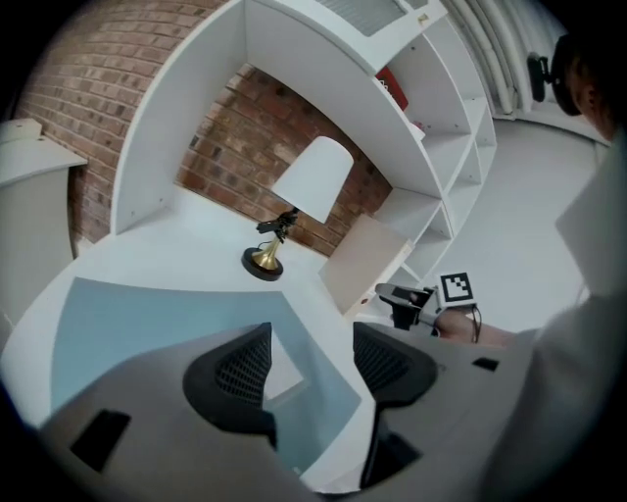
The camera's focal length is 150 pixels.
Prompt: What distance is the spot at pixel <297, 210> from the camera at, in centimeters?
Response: 38.0

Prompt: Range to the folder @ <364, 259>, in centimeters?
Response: 49.2

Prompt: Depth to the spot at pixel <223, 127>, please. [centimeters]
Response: 35.8

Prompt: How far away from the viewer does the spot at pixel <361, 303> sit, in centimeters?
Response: 46.6

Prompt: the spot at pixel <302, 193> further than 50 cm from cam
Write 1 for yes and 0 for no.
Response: 0

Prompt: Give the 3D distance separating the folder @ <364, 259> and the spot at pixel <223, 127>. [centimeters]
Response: 65.1

